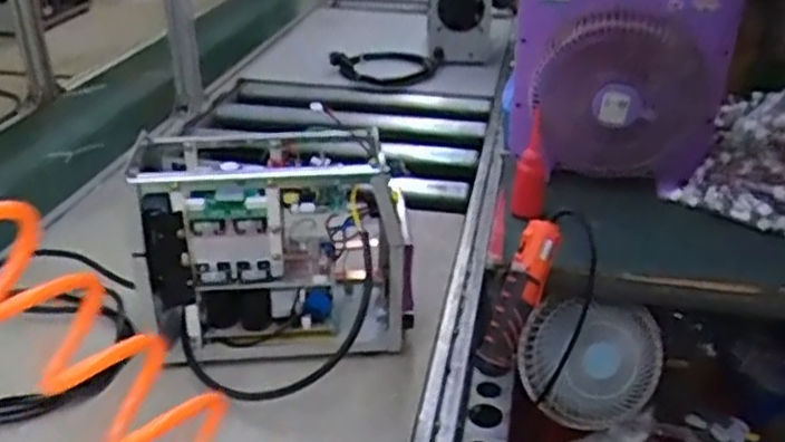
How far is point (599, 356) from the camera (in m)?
1.112
